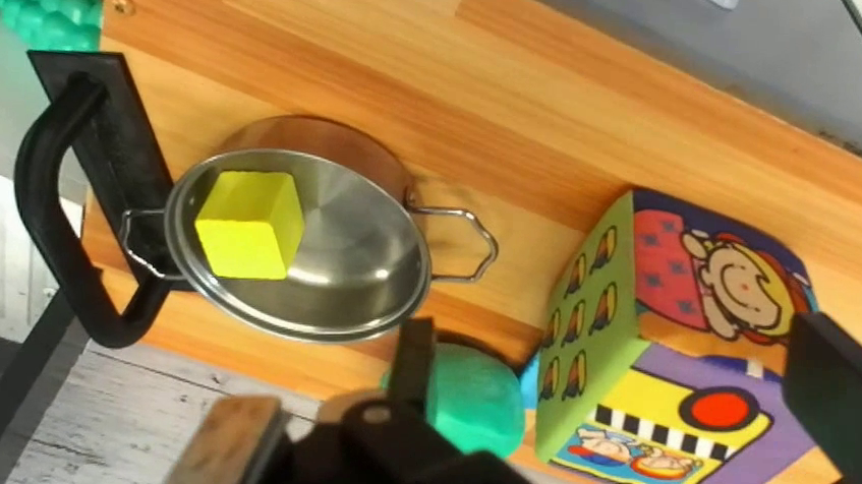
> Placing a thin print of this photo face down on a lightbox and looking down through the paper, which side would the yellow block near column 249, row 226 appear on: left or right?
right
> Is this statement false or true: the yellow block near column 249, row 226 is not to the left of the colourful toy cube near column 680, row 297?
false
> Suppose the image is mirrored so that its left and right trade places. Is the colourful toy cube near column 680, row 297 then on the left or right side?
left
